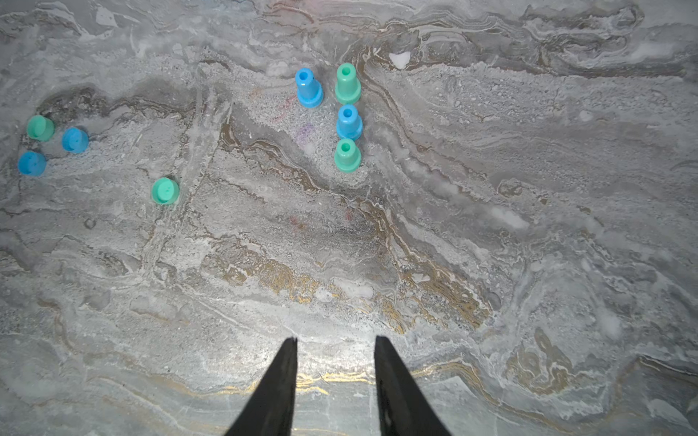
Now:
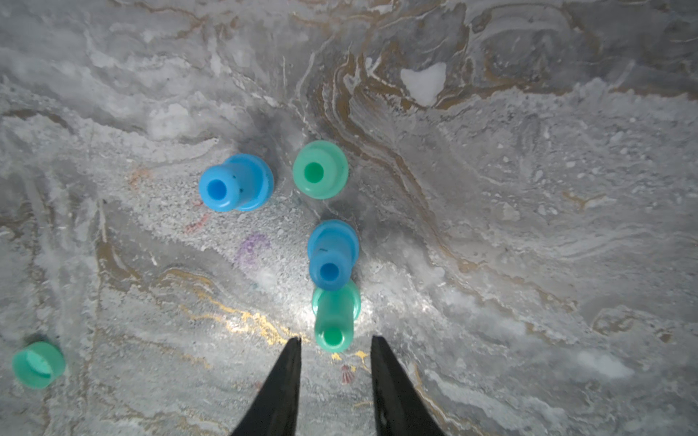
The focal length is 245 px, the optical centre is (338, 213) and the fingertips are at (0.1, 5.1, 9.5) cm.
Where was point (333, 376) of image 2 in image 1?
[340, 214]
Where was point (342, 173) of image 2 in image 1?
[358, 90]
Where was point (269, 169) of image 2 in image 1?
[322, 90]
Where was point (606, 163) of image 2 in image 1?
[492, 99]
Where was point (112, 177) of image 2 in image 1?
[242, 92]
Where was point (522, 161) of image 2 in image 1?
[448, 96]
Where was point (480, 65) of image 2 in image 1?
[426, 53]
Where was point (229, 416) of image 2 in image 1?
[269, 240]
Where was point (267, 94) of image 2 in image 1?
[326, 60]
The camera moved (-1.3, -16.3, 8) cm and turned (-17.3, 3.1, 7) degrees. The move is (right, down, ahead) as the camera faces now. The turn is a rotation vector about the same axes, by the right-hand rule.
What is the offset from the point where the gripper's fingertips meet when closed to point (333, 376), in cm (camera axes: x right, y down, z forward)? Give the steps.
Match in image 1: (340, 214)
Lens distortion: small
Corrected for the turn = (340, 214) rotated by (17.3, -3.1, -7) degrees = (322, 138)
Parallax in y = 138 − 376 = -238 px
Pixels from centre = 138 − 213 = -75 px
Depth = (focal length × move down − pixels from centre × move ahead) / parallax = (245 × (-16.3) − (-75) × 8) / (-238) = (-3993.5 − (-600)) / (-238) = -3393.5 / (-238) = 14.3 cm
Right of the camera ≈ -0.3 cm
Down from the camera ≈ 8.9 cm
From the fingertips = (right, down, depth) − fingertips = (-0.3, 8.9, 14.3) − (0.1, 5.1, 9.5) = (-0.4, 3.8, 4.8) cm
If I closed now, would that point be between the fingertips? no
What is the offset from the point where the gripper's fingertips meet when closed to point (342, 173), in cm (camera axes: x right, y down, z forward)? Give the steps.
Match in image 1: (358, 90)
Lens distortion: small, but non-square pixels can throw off triangulation
Estimated depth ≈ 11.2 cm
Right of the camera = (x − centre x) × depth / focal length = (342 − 338) × 11.2 / 245 = 0.2 cm
Down from the camera = (y − centre y) × depth / focal length = (173 − 213) × 11.2 / 245 = -1.8 cm
From the fingertips = (right, down, depth) − fingertips = (0.2, -1.8, 11.2) − (0.1, 5.1, 9.5) = (0.1, -6.9, 1.7) cm
If I closed now, would that point be between the fingertips? no
